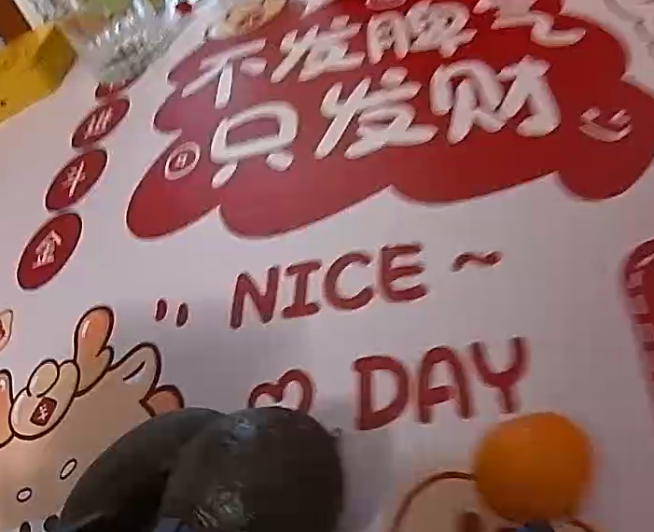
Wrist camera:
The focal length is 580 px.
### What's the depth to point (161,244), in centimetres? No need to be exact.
Its depth is about 32cm.

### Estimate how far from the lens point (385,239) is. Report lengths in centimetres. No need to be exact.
27cm from the camera.

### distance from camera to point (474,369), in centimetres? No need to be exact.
Point (474,369) sits about 22cm away.

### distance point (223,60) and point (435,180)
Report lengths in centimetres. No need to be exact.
Best guess: 24cm.

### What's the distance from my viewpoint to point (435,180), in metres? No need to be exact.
It's roughly 0.28m from the lens.

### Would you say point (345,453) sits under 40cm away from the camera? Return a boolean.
true

